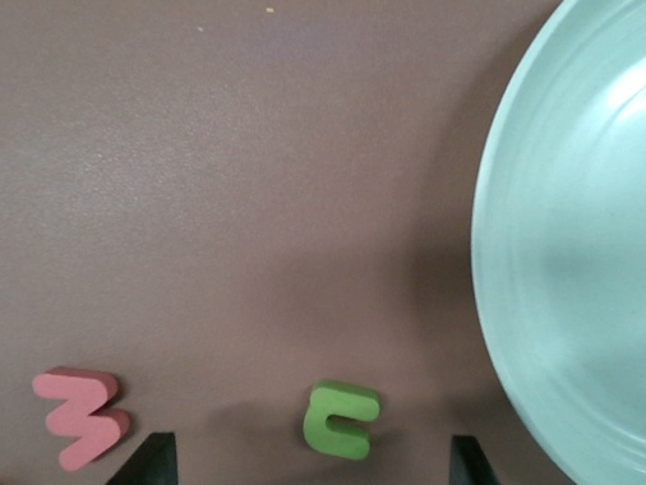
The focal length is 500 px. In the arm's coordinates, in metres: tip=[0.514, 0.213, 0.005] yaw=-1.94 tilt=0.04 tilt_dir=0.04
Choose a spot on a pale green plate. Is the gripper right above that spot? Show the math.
Pale green plate: pixel (615, 217)
Spot straight below the gripper: (319, 441)
Offset right in the picture: about 0.099 m
Offset up in the picture: about 0.076 m
Picture right, in the arm's axes = (cos(yaw), sin(yaw)) = (cos(-1.94), sin(-1.94)) = (-0.361, -0.933)
Picture up, in the arm's axes = (-sin(yaw), cos(yaw)) = (0.933, -0.361)
Move = offset right * picture right + offset up * picture up = 0.099 * (-0.361, -0.933) + 0.076 * (0.933, -0.361) = (0.035, -0.120) m
Target = tip + move = (0.514, 0.213) + (0.035, -0.120) = (0.549, 0.093) m
Length of the move = sqrt(0.035^2 + (-0.120)^2) = 0.125 m
Lined up (within 0.02 m)? 0.125 >= 0.02, so no
